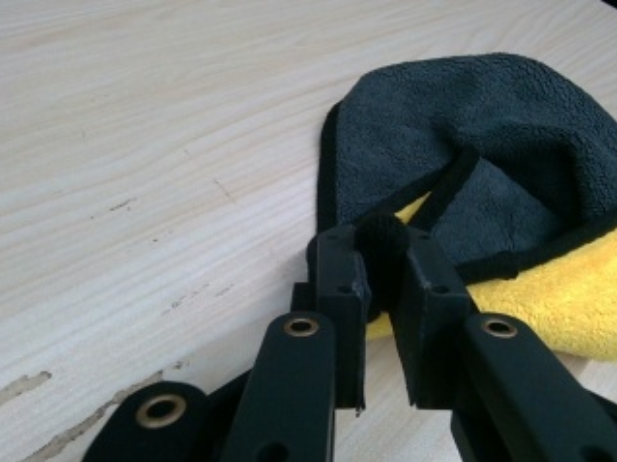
- distance the point at <558, 140> and the table at <118, 144>
(in cm)
- Estimated: 23.5 centimetres.
- distance the point at <583, 62> and the cloth at <505, 182>
(in cm)
- Estimated: 24.0 centimetres.
- distance the point at <86, 406> and the point at <107, 116>
(in cm)
- Estimated: 15.5 centimetres.
- distance the point at <542, 356> and the point at <484, 263>
(in cm)
- Estimated: 11.5 centimetres.
- What's the distance from my viewpoint to the point at <583, 62>? (in cm)
- Depth: 36.8 centimetres.
